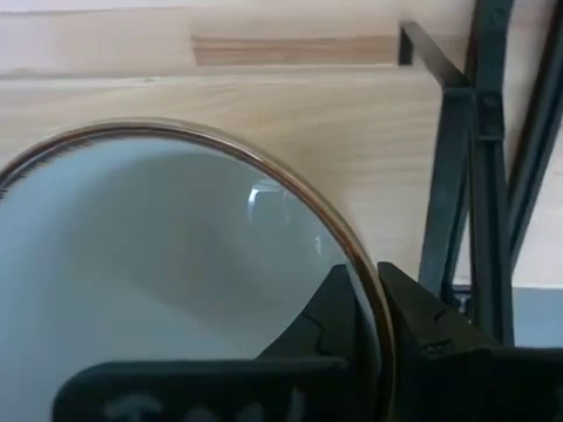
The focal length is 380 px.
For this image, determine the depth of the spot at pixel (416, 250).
The spot at pixel (416, 250) sits about 21.0 cm away.

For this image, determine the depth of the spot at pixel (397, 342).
The spot at pixel (397, 342) sits about 6.8 cm away.

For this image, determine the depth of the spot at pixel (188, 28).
The spot at pixel (188, 28) sits about 30.7 cm away.

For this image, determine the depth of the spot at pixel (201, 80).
The spot at pixel (201, 80) sits about 18.4 cm away.

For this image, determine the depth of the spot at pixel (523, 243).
The spot at pixel (523, 243) sits about 35.6 cm away.

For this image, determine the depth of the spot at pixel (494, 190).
The spot at pixel (494, 190) sits about 24.7 cm away.

